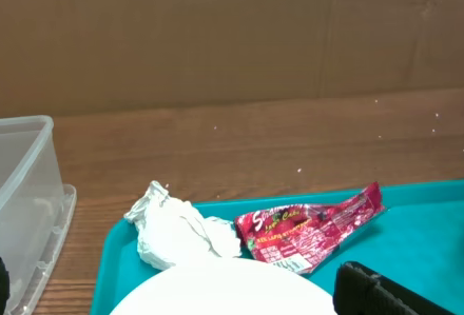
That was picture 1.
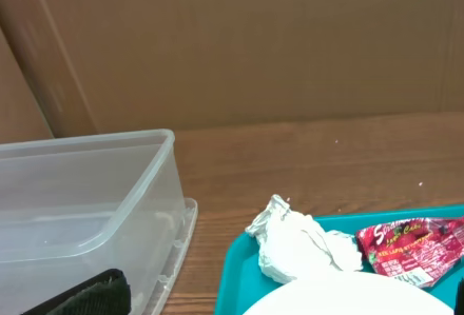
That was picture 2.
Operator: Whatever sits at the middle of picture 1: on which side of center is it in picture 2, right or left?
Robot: Right.
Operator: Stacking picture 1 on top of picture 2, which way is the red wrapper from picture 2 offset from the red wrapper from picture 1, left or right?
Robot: Right.
